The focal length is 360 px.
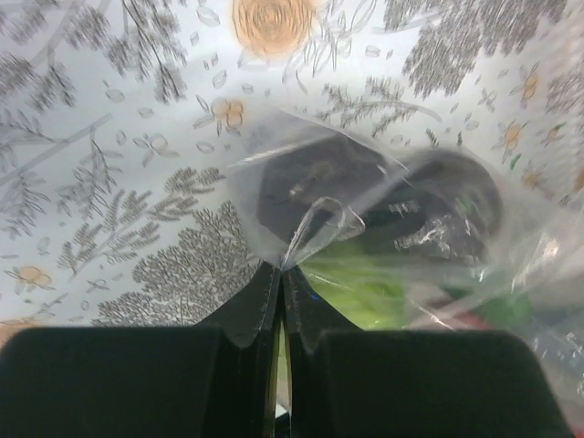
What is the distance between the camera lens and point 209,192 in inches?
8.22

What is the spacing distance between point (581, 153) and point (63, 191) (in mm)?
384

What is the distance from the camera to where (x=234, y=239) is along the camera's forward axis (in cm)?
23.2

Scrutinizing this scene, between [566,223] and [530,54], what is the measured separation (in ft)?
0.573

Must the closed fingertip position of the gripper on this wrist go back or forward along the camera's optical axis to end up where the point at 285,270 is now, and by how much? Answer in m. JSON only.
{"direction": "back", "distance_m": 0.025}

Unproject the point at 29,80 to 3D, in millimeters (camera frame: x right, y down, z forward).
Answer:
(-111, -61, 154)

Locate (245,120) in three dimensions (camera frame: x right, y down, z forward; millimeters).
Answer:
(-21, -55, 194)

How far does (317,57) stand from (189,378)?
188 millimetres

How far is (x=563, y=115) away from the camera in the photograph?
26.7 centimetres

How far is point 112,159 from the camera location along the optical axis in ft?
0.596

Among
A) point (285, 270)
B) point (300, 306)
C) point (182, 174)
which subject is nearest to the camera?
point (300, 306)

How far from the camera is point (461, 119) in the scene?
239 mm

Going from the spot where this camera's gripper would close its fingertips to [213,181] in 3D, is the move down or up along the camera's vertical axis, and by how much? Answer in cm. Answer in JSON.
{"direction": "up", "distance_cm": 4.2}

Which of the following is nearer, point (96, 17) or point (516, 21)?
point (96, 17)

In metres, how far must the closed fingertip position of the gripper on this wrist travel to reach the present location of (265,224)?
0.068

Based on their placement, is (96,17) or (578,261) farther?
(578,261)

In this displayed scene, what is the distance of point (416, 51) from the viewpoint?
0.203 metres

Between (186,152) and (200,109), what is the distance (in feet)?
0.081

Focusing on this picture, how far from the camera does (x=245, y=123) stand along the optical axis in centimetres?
19.4

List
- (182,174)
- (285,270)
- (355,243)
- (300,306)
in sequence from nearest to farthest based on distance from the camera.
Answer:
1. (300,306)
2. (285,270)
3. (182,174)
4. (355,243)

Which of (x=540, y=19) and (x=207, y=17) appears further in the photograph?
(x=540, y=19)

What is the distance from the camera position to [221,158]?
7.88 inches

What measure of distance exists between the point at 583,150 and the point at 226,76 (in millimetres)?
303

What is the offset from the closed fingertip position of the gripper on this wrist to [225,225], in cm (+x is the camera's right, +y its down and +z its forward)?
(-3.6, -1.6, 7.5)

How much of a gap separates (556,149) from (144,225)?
316mm

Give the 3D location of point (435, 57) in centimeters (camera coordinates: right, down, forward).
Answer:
(8.9, -9.7, 20.9)

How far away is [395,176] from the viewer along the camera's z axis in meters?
0.234
